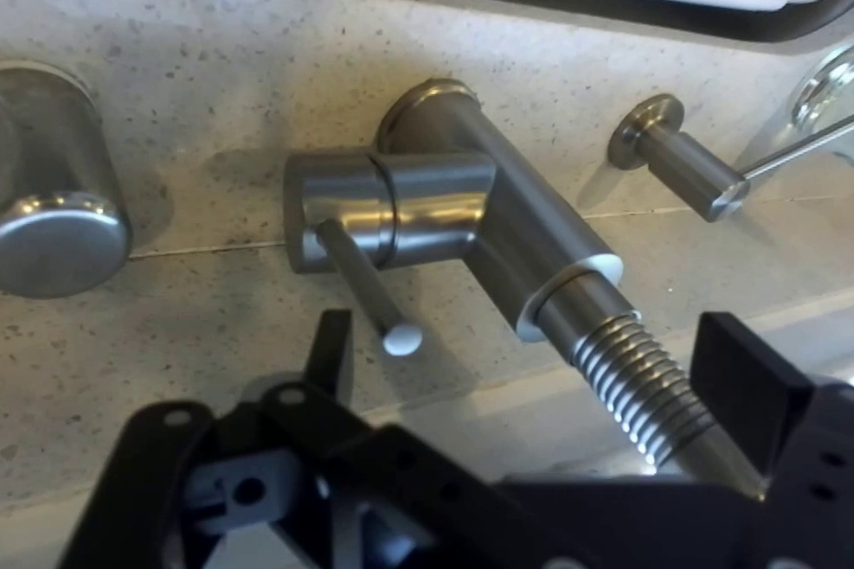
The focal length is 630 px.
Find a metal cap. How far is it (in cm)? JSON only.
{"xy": [47, 188], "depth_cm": 17.1}
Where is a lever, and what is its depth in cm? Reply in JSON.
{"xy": [365, 289], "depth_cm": 17.4}
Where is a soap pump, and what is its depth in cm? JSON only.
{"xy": [677, 157], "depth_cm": 36.2}
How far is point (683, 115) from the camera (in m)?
0.385
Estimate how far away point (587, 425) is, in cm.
28.9
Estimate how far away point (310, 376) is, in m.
0.125
